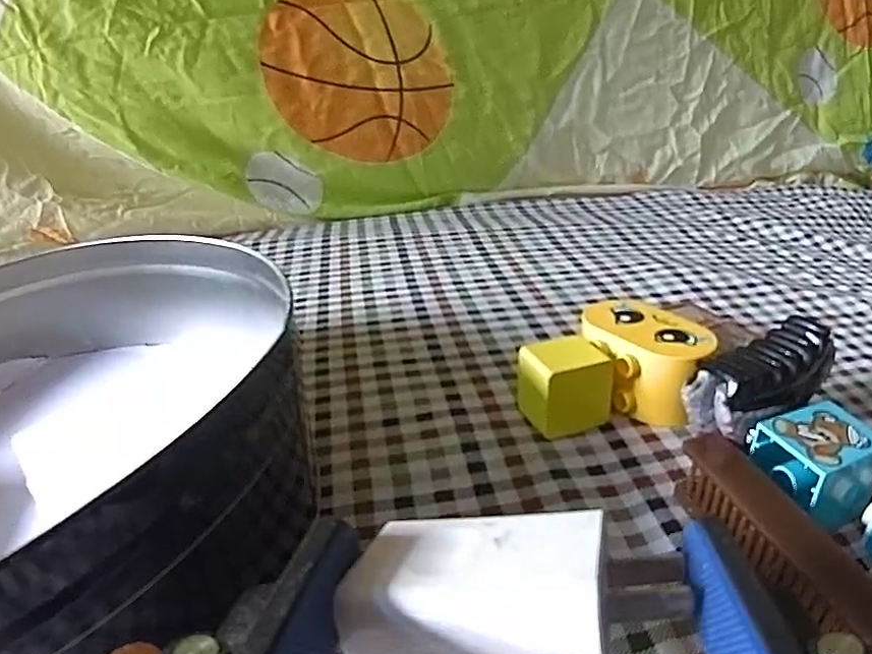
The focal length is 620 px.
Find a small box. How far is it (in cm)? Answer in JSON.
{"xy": [567, 376], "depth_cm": 22.7}
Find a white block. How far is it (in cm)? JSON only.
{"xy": [448, 602], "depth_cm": 9.8}
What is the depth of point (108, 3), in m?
0.33
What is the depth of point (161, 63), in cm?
37.1
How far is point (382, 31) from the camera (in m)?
0.42
